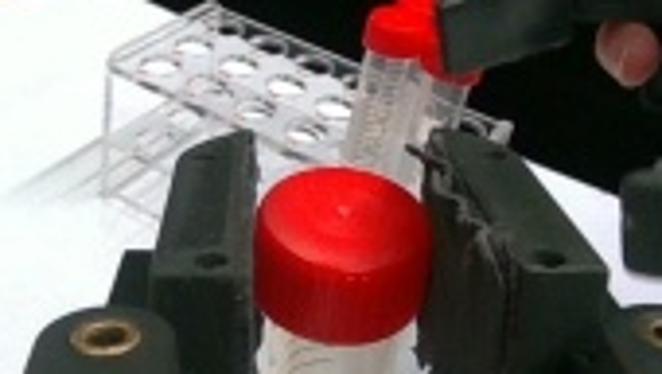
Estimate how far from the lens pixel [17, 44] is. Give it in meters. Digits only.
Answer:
0.480
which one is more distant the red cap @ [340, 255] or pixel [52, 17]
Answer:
pixel [52, 17]
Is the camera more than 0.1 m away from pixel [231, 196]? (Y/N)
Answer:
N
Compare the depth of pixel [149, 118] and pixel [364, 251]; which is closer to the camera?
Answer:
pixel [364, 251]
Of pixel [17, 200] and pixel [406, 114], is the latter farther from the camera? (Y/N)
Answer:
N
